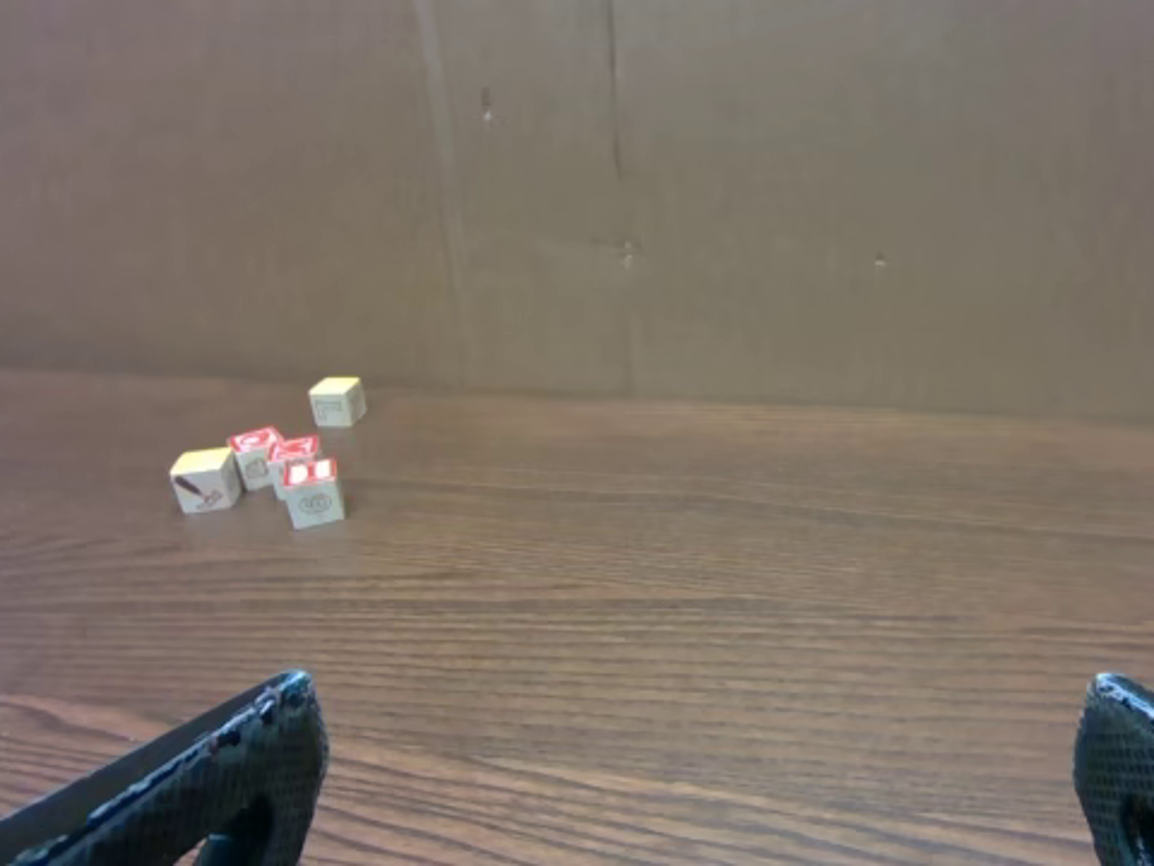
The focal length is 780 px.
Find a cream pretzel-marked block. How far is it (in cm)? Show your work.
Pixel: (313, 496)
Edge pixels: (308, 463), (318, 522)
Size in pixels = √((318 − 308)² + (522 − 463)²) = 60 px
True size ≈ 3.8 cm
Depth = focal length × true size ÷ size in pixels = 780 × 3.8 ÷ 60 = 49.4 cm
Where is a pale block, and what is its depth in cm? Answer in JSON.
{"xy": [294, 448], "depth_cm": 51.4}
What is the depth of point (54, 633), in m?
0.398
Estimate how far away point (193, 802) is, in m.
0.071
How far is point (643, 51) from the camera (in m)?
0.539
